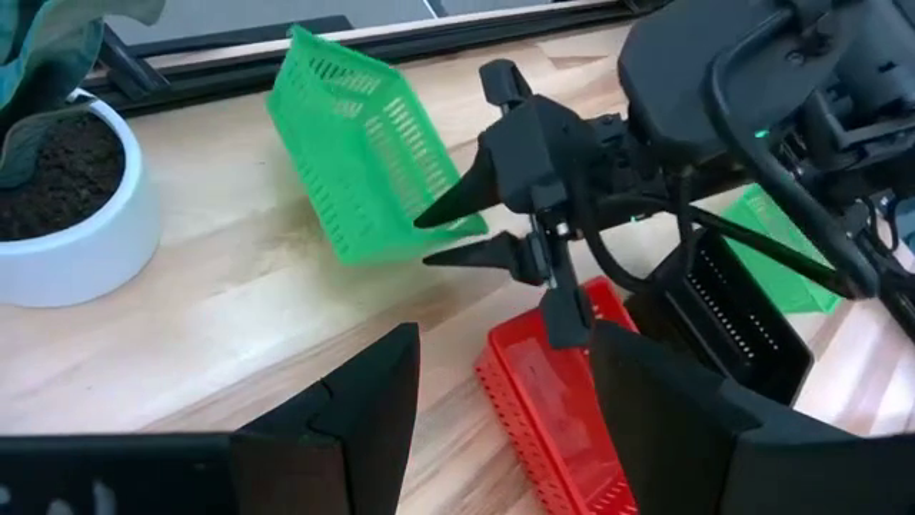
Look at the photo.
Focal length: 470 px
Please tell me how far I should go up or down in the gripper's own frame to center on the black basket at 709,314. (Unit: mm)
Go 150 mm down.

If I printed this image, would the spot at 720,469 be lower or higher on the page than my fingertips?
In the image, the spot at 720,469 appears lower than the fingertips.

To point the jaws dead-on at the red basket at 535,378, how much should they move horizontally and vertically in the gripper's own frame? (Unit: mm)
Move 46 mm to the right and 151 mm down.

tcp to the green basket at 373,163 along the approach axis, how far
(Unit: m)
Close to 0.272 m.

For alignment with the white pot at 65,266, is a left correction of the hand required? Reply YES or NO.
YES

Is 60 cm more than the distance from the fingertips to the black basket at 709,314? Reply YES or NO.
YES

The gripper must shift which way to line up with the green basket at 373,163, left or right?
That's left.

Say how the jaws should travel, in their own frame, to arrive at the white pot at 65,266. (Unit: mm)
Measured from the fingertips in gripper coordinates, the white pot at 65,266 lies 200 mm to the left, 21 mm down and 107 mm forward.

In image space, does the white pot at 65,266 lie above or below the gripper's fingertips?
In the image, the white pot at 65,266 is above the gripper's fingertips.

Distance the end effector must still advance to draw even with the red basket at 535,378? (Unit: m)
0.210 m more.

